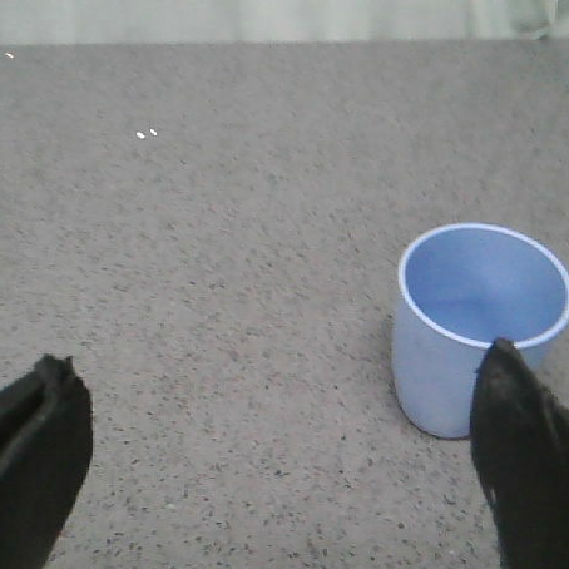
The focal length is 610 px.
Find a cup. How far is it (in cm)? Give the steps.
Position in the image: (479, 282)
Endpoints: (395, 384), (536, 242)
Size in pixels = √((536 - 395)² + (384 - 242)²) = 200 px
Real size ≈ 10.4 cm
Depth = focal length × real size / size in pixels = 610 × 10.4 / 200 = 31.7 cm
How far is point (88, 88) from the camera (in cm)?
61.5
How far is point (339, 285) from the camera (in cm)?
42.7
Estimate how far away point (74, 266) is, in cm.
44.1
